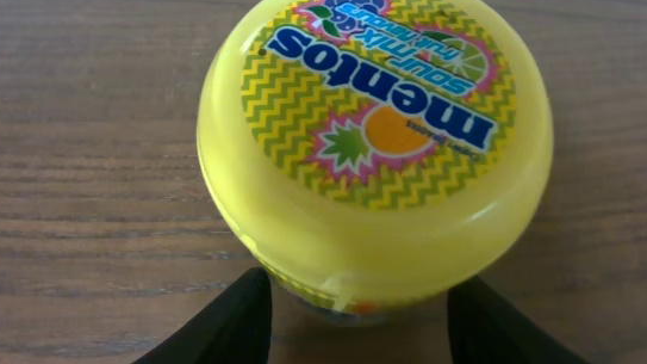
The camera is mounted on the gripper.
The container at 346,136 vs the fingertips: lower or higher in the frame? higher
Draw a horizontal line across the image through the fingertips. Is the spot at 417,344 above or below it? below
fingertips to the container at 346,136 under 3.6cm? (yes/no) no
